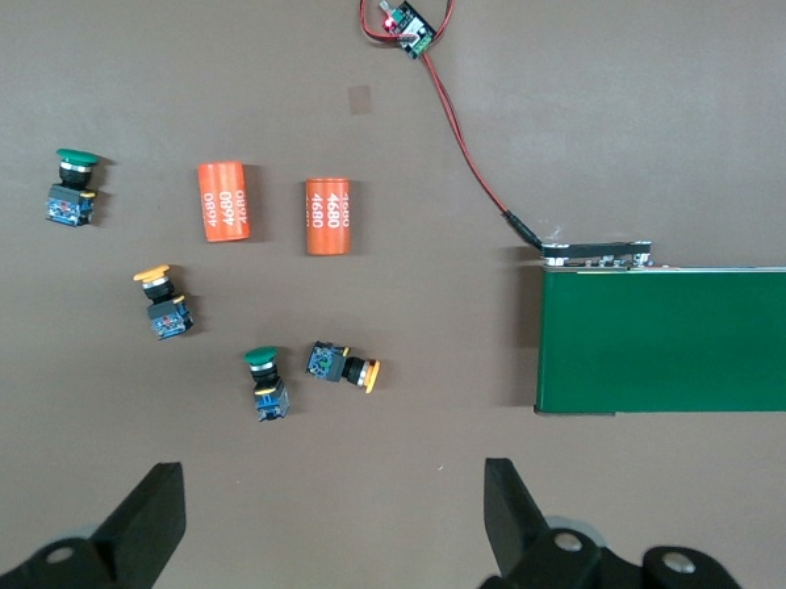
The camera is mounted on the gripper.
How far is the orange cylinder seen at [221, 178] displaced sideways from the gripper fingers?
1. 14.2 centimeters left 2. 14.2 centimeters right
1
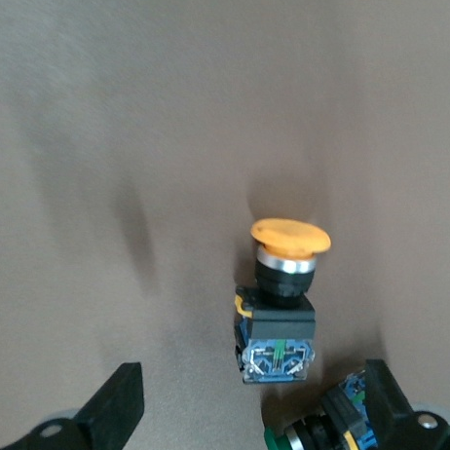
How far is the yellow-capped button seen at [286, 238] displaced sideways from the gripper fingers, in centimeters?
1.4 centimeters right
